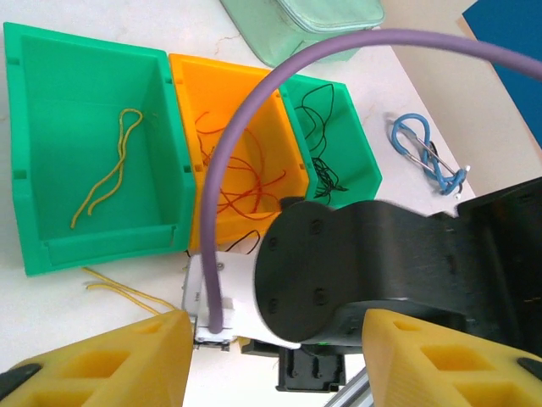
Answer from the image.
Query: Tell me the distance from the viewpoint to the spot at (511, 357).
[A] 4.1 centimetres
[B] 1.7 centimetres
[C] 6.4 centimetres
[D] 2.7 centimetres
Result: C
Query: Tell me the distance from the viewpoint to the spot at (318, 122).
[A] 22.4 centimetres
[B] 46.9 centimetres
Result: B
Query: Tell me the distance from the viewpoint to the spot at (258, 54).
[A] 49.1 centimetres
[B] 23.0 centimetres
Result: A
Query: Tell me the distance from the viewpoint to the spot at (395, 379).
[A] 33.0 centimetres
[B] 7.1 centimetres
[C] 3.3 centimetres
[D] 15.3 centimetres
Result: B
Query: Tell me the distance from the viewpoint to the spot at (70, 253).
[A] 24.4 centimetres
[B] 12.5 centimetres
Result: A
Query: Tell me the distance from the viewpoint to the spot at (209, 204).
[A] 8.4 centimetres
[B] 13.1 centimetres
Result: B
